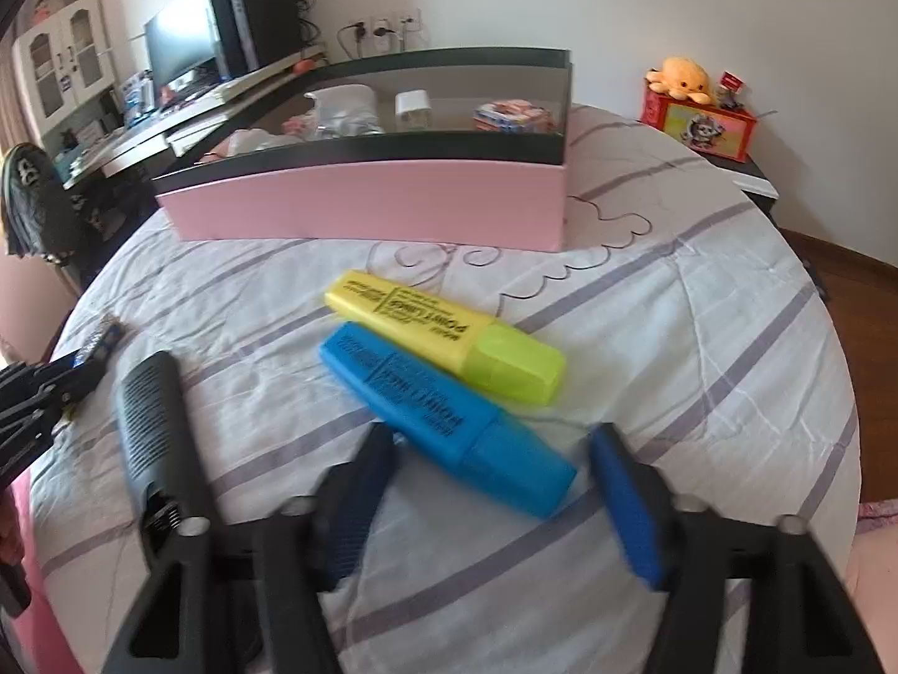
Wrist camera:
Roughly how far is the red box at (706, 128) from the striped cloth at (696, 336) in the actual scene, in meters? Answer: 1.093 meters
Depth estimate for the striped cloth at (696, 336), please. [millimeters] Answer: 141 millimeters
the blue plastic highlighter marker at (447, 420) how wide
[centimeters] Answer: 2.4 centimeters
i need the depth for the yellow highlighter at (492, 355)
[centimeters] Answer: 12.5 centimeters
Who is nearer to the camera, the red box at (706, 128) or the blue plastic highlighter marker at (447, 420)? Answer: the blue plastic highlighter marker
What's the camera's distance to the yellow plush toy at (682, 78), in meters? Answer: 0.788 meters
